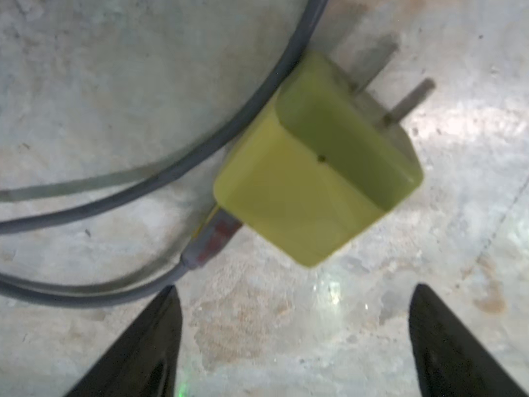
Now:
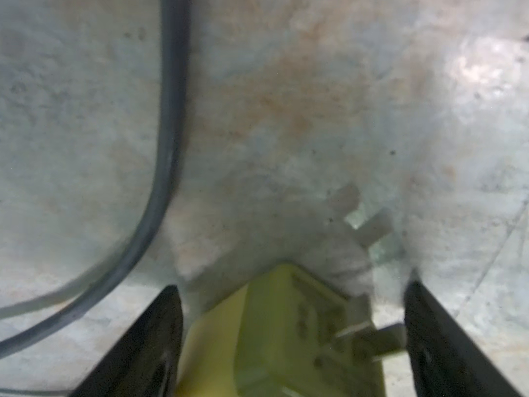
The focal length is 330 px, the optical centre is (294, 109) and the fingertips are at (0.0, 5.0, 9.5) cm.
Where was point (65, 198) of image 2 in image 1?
[204, 57]
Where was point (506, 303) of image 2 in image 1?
out of view
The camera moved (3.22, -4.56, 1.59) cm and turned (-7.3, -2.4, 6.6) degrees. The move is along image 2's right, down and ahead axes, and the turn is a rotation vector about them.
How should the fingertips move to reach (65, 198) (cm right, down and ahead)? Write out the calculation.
In image 1: (204, 57)
Lens distortion: small
With the camera's turn undone = (204, 57) rotated by (7.3, 2.4, -6.6) degrees = (209, 24)
Parallax in y = 24 - 198 = -174 px
Pixels from centre = 24 - 109 = -85 px
Depth = (focal length * move down - pixels from centre * move ahead) / parallax = (330 * (-4.56) - (-85) * 1.59) / (-174) = (-1504.8 - (-135.15)) / (-174) = -1369.65 / (-174) = 7.9 cm
Right of the camera = (x - centre x) * depth / focal length = (65 - 294) * 7.9 / 330 = -5.5 cm
Down from the camera = (y - centre y) * depth / focal length = (198 - 109) * 7.9 / 330 = 2.1 cm
Offset = (right, down, depth) - fingertips = (-5.5, 2.1, 7.9) - (0.0, 5.0, 9.5) = (-5.5, -2.9, -1.6) cm
Between the fingers? no
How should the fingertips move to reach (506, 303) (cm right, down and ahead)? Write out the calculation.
In image 1: out of view, so can't triangulate
Estimated depth: about 9.4 cm
Right of the camera: about 6.1 cm
Down from the camera: about 5.2 cm
Offset = (right, down, depth) - fingertips = (6.1, 5.2, 9.4) - (0.0, 5.0, 9.5) = (6.1, 0.2, -0.1) cm
Between the fingers? no
